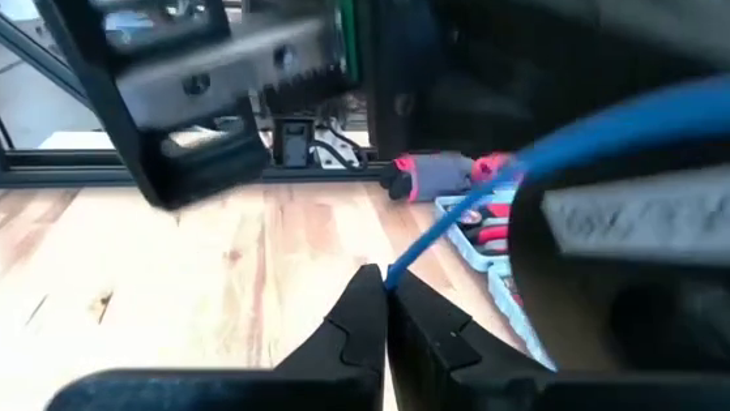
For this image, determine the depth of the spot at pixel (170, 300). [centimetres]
About 35.2 centimetres.
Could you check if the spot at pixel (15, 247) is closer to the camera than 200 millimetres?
no
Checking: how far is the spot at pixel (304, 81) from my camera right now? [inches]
Maybe 4.2 inches.
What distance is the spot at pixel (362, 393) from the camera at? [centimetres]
I'd estimate 3.4 centimetres.
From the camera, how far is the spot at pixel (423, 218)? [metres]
Close to 0.502 metres.
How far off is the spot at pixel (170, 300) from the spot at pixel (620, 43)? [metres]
The distance is about 0.366 metres.
